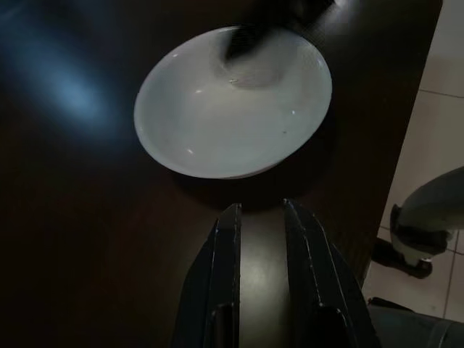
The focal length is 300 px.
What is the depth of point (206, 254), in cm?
7.8
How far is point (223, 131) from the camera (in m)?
0.251
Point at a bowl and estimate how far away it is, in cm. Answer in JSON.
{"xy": [213, 119], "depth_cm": 26.0}
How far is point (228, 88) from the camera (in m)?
0.270
